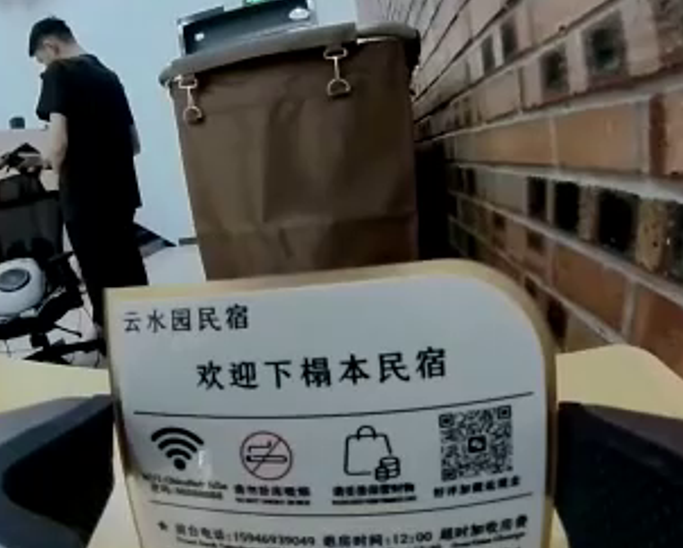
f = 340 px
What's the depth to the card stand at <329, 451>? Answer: That's 7.5 cm.
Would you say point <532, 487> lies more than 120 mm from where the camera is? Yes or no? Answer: no
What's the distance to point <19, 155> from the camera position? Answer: Somewhere near 119.6 cm.
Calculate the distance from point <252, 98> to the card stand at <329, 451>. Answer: roughly 48.2 cm
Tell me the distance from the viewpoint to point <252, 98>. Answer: 43.9 cm.
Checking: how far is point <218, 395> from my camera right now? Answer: Point <218, 395> sits about 7.8 cm away.
